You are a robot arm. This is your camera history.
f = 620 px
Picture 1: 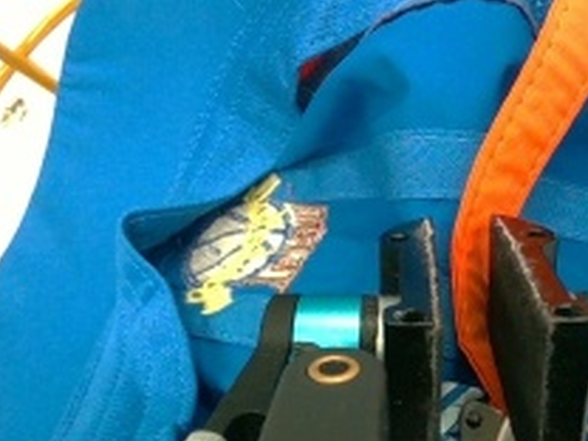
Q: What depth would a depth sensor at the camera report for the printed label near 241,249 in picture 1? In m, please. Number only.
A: 0.181
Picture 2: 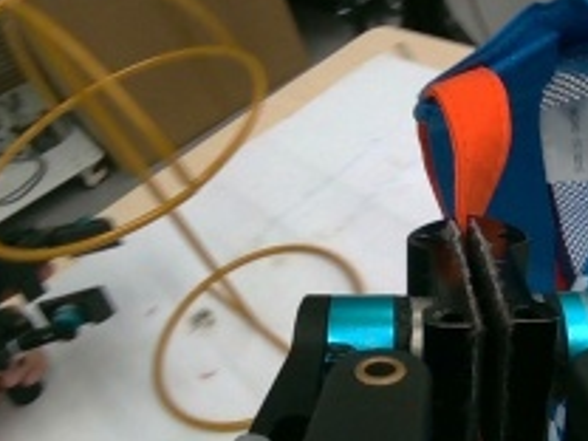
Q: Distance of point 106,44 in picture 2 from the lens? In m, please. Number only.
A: 1.836
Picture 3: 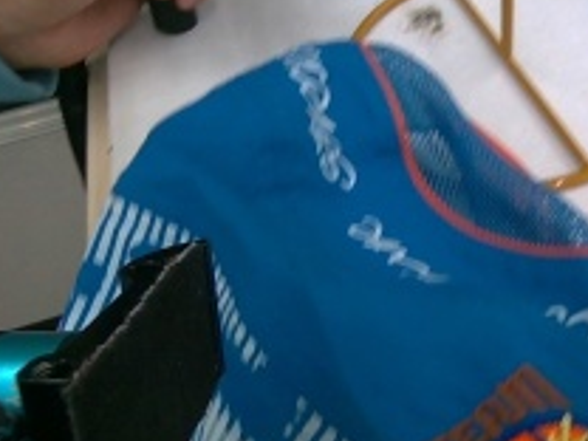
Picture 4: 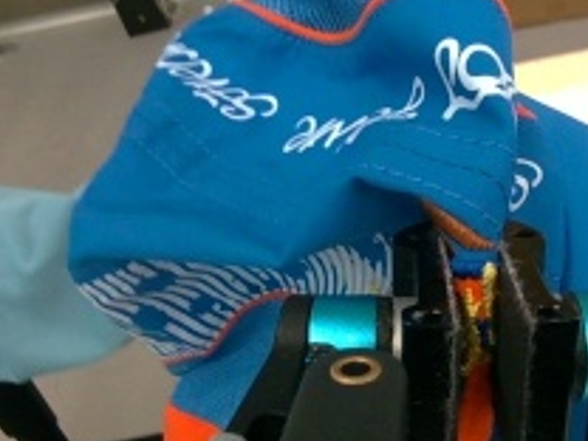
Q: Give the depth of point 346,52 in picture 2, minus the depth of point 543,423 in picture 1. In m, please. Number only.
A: 0.681
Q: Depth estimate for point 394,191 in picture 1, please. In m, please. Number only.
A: 0.150
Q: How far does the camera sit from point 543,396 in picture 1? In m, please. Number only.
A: 0.076
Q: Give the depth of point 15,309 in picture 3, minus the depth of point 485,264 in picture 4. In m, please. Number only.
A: 1.022
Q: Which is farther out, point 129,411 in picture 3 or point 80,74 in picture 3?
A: point 80,74 in picture 3
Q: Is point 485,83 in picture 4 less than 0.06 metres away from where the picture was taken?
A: no
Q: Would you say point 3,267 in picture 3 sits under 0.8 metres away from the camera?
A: no
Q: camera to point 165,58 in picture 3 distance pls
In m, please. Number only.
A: 0.351
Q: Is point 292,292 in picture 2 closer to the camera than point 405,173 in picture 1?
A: no
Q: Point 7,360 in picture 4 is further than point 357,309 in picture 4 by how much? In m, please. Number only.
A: 0.386
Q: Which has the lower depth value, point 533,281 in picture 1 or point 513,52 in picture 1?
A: point 533,281 in picture 1
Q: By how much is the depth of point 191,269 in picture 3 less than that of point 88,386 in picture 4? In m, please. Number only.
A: 1.180
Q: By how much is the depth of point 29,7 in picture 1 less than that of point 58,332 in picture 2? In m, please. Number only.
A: 0.059
